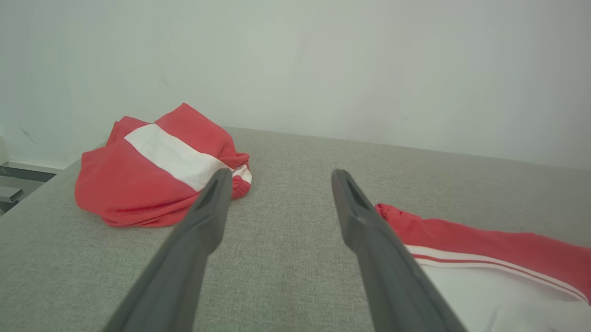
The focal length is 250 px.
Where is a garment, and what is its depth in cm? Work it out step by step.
Position in the image: (145, 174)
Edges: (75, 187), (236, 151)
Size in pixels = √((236 − 75)² + (187 − 151)²) = 165 px
True size ≈ 17.6 cm
Depth = focal length × true size ÷ size in pixels = 250 × 17.6 ÷ 165 = 26.7 cm
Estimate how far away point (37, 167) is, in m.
0.76
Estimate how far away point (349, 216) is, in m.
0.09
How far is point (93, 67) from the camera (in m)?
0.60
